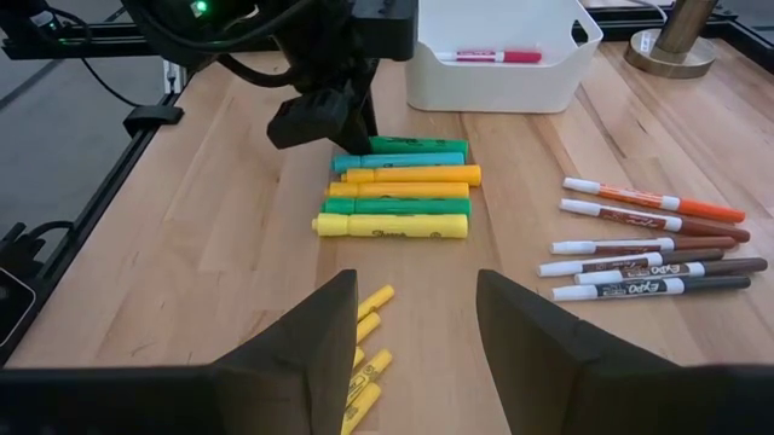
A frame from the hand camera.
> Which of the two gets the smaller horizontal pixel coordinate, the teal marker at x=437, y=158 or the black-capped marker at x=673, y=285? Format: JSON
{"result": "the teal marker"}
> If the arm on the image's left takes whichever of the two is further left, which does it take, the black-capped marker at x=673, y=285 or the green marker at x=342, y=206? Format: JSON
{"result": "the green marker"}
